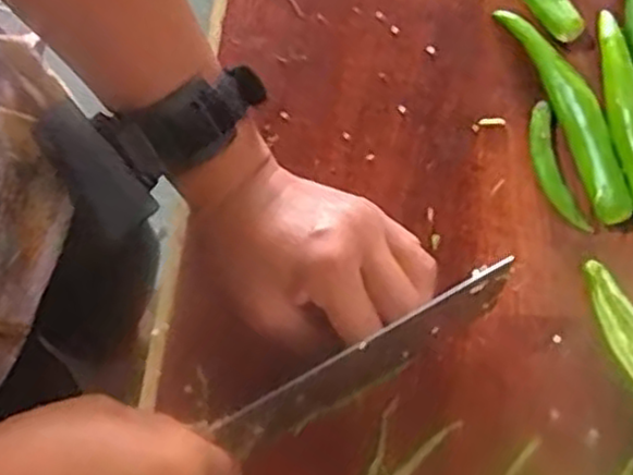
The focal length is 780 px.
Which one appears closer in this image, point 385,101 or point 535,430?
point 535,430

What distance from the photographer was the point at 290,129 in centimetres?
44.8

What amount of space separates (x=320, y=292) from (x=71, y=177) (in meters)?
0.13

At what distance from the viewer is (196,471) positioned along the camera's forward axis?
29.9 centimetres

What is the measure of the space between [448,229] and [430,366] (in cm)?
7.6

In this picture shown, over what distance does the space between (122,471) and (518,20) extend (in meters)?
0.32

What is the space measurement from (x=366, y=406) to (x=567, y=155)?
176 millimetres

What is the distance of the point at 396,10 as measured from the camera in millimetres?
460

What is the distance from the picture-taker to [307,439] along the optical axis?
0.41 metres

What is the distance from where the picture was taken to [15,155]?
397 millimetres

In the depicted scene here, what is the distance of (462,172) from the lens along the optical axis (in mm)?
440

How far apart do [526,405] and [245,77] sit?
0.22 meters

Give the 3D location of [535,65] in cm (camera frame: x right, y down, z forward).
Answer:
(12.7, -9.9, 44.0)

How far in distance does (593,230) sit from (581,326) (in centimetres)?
5.3

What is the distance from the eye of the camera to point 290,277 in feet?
1.25

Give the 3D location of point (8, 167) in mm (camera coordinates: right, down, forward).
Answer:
(-150, -35, 386)

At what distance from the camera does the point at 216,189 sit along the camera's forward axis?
388mm

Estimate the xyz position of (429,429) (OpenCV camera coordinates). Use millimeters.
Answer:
(59, 98, 407)

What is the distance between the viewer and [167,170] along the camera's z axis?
0.38 metres
